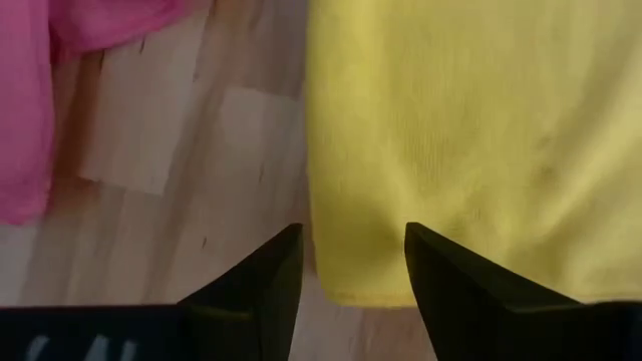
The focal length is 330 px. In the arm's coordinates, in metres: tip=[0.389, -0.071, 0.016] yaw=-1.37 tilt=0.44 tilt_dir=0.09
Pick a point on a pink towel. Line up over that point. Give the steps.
Pink towel: pixel (92, 24)
Spot straight below the gripper: (351, 233)
Error right in the picture ≈ -0.101 m
Error up in the picture ≈ 0.080 m
Picture right, in the arm's axes = (cos(yaw), sin(yaw)) = (cos(-1.37), sin(-1.37)) = (0.199, -0.980)
Picture up, in the arm's axes = (-sin(yaw), cos(yaw)) = (0.980, 0.199)
Move = error right * picture right + error up * picture up = -0.101 * (0.199, -0.980) + 0.080 * (0.980, 0.199) = (0.058, 0.115) m
Target = tip + move = (0.389, -0.071) + (0.058, 0.115) = (0.447, 0.044) m
Length of the move = sqrt(0.058^2 + 0.115^2) = 0.129 m
Lined up before the move (within 0.02 m)? 0.129 >= 0.02, so no
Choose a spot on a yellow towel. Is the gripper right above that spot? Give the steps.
Yellow towel: pixel (473, 99)
Spot straight below the gripper: (351, 233)
Error right in the picture ≈ 0.050 m
Error up in the picture ≈ 0.054 m
Picture right, in the arm's axes = (cos(yaw), sin(yaw)) = (cos(-1.37), sin(-1.37)) = (0.199, -0.980)
Picture up, in the arm's axes = (-sin(yaw), cos(yaw)) = (0.980, 0.199)
Move = error right * picture right + error up * picture up = 0.050 * (0.199, -0.980) + 0.054 * (0.980, 0.199) = (0.063, -0.038) m
Target = tip + move = (0.389, -0.071) + (0.063, -0.038) = (0.452, -0.109) m
Length of the move = sqrt(0.063^2 + (-0.038)^2) = 0.074 m
Lined up (within 0.02 m)? 0.074 >= 0.02, so no
